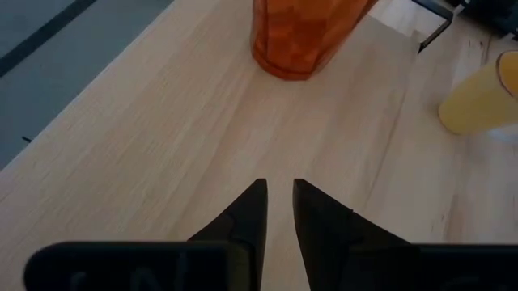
If the photo were cut vertically halfway between the orange mug located at (301, 27) and the small cup located at (479, 108), would the orange mug located at (301, 27) be on the right or left piece?
Answer:
left
An arm moving in from the image's left side grabs the first object it reaches horizontally. Which is it, the small cup located at (479, 108) or the orange mug located at (301, 27)?
Answer:
the orange mug
Adding atmospheric haze in post, where far objects fade toward gray, which of the small cup located at (479, 108) or the orange mug located at (301, 27) would fade more toward gray?
Answer:
the small cup
If you set aside whichever of the orange mug located at (301, 27) and the small cup located at (479, 108) is farther from the camera, is the small cup located at (479, 108) what remains?
Answer:
no
Suppose the image is mirrored top-to-bottom; is the orange mug located at (301, 27) then positioned higher in it than the small cup located at (479, 108)?
Answer:
no
